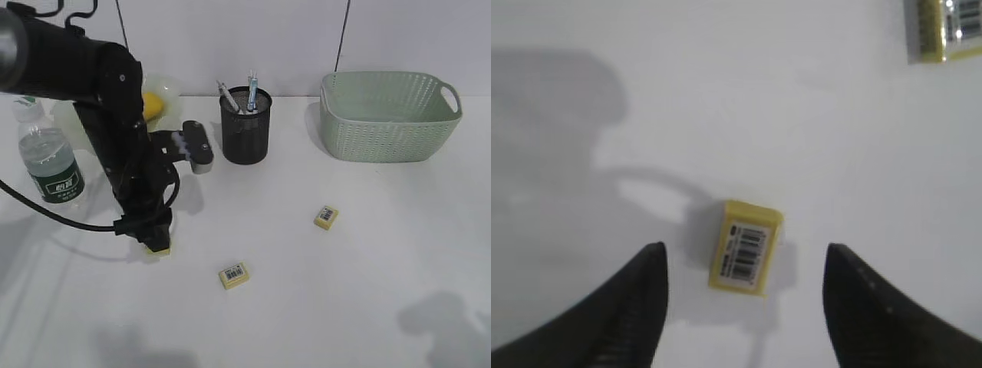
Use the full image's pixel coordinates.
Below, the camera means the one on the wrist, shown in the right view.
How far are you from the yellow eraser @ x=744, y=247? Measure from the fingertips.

2.1 centimeters

